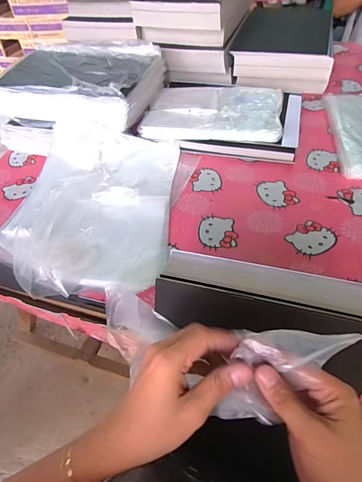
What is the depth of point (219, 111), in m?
0.804
